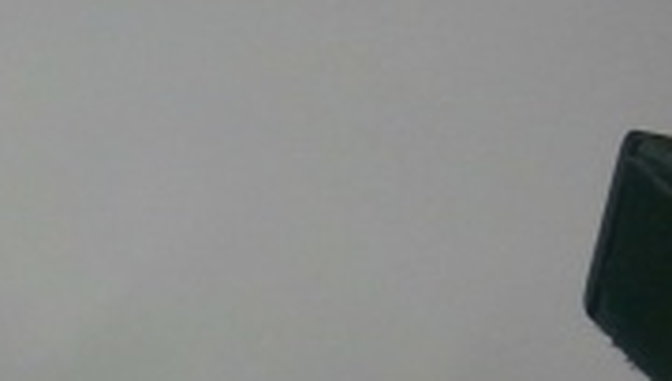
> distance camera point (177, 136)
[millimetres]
244 millimetres
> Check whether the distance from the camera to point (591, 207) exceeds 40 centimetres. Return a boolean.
false
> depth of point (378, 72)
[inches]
10.5 inches
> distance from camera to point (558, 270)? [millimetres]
203 millimetres
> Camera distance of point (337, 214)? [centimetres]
21.8 centimetres
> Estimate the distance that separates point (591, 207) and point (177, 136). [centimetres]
11.5 centimetres
